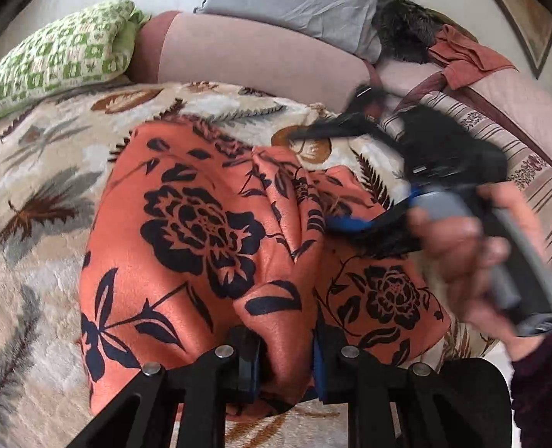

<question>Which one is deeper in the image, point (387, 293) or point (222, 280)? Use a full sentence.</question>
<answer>Checking point (222, 280) against point (387, 293), the farther from the camera turns out to be point (387, 293).</answer>
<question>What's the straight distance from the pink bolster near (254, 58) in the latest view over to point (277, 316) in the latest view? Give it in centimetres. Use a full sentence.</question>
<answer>Taking depth into account, the pink bolster near (254, 58) in the latest view and point (277, 316) in the latest view are 64.3 cm apart.</answer>
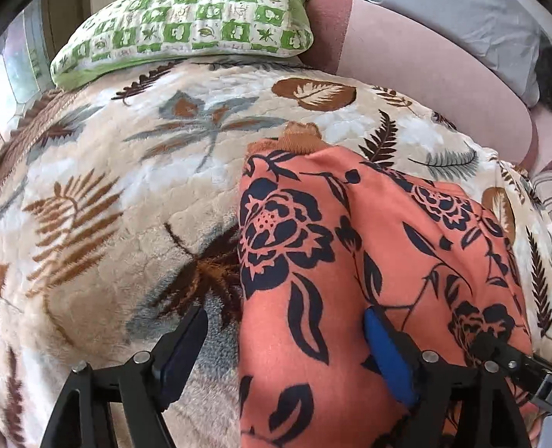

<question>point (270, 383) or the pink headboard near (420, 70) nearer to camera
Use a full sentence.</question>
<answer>Of the pink headboard near (420, 70) and point (270, 383), the one nearer the lens is point (270, 383).</answer>
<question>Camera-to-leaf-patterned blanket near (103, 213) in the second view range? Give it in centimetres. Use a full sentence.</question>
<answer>The estimated depth of the leaf-patterned blanket near (103, 213) in the second view from the camera is 15.9 cm.</answer>
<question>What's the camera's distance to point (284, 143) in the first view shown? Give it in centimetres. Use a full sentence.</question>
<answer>Measured from the camera, point (284, 143) in the first view shown is 38.2 cm away.</answer>
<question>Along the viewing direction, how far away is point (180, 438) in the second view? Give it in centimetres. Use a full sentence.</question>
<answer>Seen from the camera, point (180, 438) in the second view lies at a depth of 8.5 cm.</answer>
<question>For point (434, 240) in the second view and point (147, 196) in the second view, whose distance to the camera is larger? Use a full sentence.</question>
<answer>In terms of distance to the camera, between point (434, 240) in the second view and point (147, 196) in the second view the larger belongs to point (147, 196) in the second view.</answer>
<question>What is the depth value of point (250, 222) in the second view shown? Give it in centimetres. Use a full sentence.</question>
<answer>Point (250, 222) in the second view shown is at a depth of 13.0 cm.</answer>
